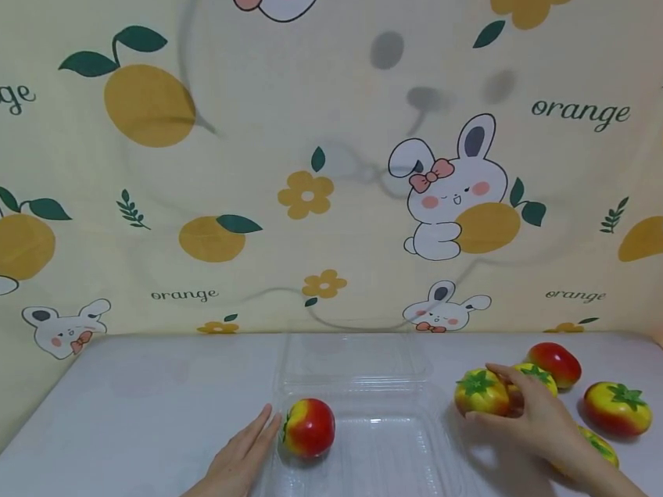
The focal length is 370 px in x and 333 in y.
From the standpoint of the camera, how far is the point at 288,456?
0.457 meters

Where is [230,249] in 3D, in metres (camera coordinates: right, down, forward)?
(-0.140, 0.002, 0.520)

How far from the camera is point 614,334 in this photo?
0.675 metres

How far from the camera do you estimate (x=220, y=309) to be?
618mm

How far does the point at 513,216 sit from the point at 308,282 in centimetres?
31.2

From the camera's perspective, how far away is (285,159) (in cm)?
43.5

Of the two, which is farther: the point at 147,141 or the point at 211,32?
the point at 147,141

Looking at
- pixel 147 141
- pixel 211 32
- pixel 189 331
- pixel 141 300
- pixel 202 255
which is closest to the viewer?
pixel 211 32

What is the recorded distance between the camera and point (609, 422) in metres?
0.485

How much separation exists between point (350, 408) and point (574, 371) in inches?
13.26

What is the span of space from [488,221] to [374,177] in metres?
0.170

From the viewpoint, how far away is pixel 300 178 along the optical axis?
0.450 metres

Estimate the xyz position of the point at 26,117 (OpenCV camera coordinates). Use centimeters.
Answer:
(-31.7, -15.1, 39.1)

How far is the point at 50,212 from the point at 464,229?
532 millimetres

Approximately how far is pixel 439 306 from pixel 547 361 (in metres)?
0.178

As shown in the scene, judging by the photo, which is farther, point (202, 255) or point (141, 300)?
point (141, 300)

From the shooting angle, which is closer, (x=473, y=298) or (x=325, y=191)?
(x=325, y=191)

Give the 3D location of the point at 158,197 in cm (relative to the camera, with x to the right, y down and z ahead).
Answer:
(-20.8, -6.9, 45.1)

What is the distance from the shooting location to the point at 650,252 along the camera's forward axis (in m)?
0.542

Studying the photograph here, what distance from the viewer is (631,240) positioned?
0.540 metres

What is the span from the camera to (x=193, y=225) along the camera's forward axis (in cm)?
48.4

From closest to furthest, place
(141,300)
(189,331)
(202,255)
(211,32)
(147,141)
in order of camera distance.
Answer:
(211,32)
(147,141)
(202,255)
(141,300)
(189,331)

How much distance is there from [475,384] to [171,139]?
1.550 ft
